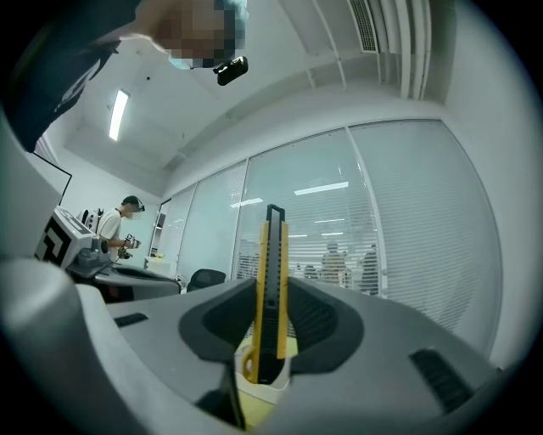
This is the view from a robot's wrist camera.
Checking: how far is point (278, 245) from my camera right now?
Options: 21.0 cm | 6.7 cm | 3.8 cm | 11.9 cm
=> 11.9 cm
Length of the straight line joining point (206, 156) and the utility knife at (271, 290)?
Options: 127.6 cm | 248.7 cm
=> 248.7 cm
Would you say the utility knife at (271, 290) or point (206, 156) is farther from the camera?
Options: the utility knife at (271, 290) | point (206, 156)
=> point (206, 156)
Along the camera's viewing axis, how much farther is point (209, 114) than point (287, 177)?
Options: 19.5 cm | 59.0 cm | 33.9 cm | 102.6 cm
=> 59.0 cm
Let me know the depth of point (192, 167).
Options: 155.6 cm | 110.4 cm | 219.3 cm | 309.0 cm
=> 219.3 cm
